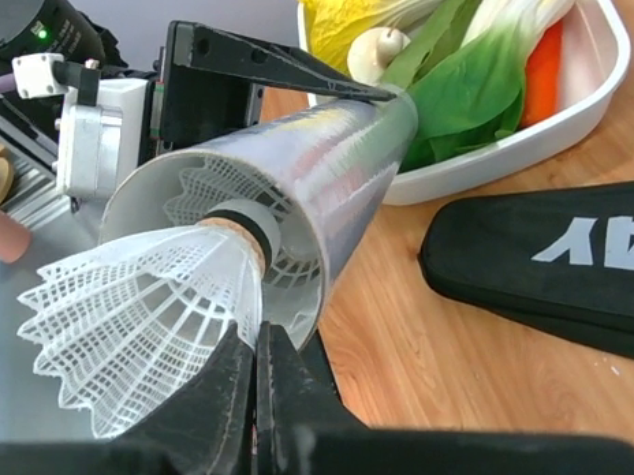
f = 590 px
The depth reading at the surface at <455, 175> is 53 cm.
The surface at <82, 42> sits 33 cm from the camera.
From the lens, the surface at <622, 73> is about 49 cm away.
